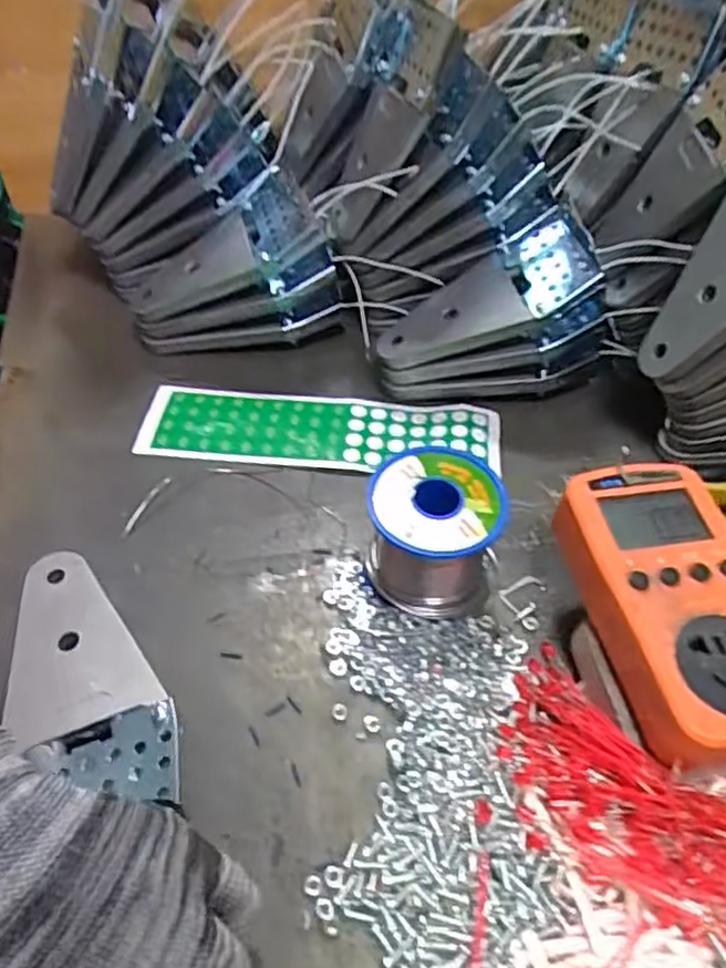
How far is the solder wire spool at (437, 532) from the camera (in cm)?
36.1
